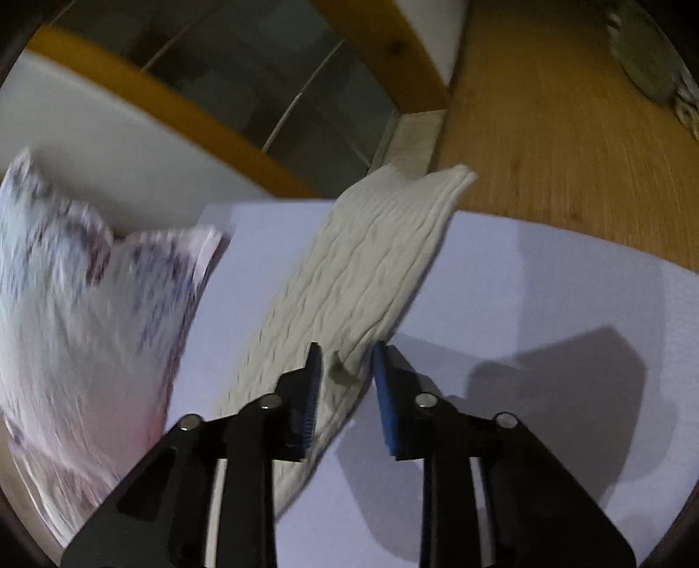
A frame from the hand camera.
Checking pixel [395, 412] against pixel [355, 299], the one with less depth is pixel [395, 412].
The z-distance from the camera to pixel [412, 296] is 14 centimetres.
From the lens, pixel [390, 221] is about 15 centimetres away.
